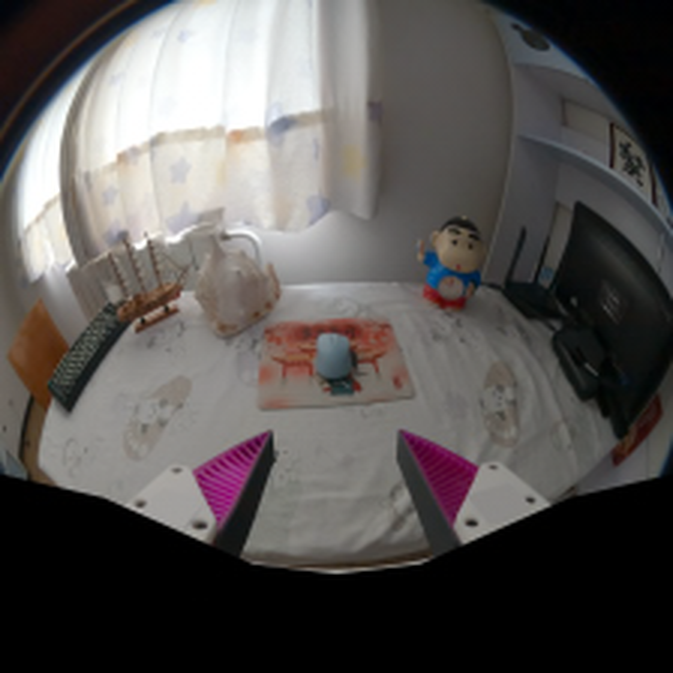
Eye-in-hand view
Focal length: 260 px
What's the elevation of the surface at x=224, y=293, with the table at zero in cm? 8.5 cm
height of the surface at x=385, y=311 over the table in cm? 0.0 cm
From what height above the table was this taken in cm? 36.3 cm
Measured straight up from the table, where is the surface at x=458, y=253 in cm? 15.6 cm
